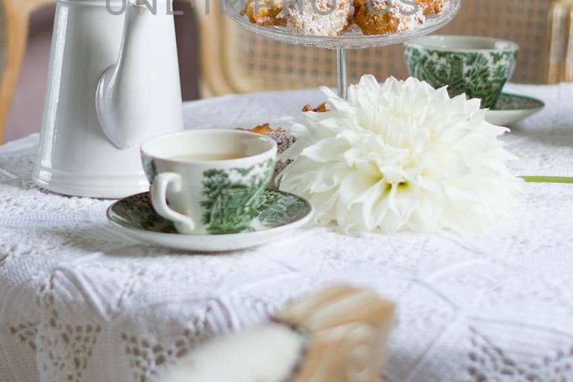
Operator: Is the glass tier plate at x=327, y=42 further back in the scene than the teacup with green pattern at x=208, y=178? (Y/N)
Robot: Y.
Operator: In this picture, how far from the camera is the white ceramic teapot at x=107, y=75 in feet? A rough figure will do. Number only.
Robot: 4
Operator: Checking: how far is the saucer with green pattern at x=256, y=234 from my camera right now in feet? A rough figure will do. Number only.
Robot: 4
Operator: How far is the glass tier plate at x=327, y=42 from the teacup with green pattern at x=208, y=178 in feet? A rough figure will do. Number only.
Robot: 1
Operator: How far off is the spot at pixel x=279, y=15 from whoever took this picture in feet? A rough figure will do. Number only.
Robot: 5
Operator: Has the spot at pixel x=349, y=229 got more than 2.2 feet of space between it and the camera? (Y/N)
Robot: Y.
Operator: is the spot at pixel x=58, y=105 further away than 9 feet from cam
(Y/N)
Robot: N.
